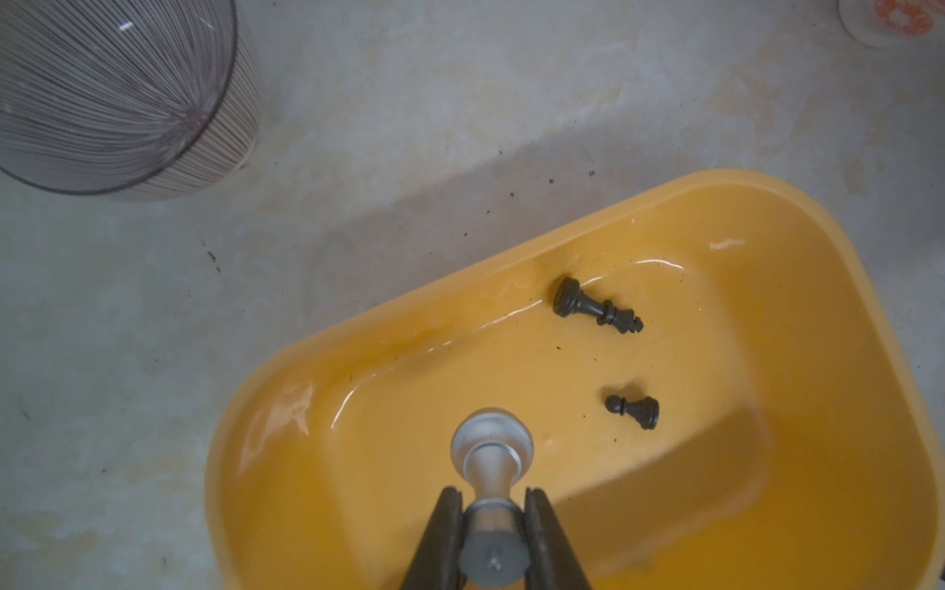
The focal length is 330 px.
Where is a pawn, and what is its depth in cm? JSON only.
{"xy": [635, 412], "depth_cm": 16.4}
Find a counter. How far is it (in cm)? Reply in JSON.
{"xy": [435, 103], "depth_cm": 18.4}
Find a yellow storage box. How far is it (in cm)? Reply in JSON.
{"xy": [818, 332], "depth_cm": 13.3}
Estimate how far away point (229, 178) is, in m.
0.182
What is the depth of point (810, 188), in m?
0.182
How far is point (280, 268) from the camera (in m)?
0.179
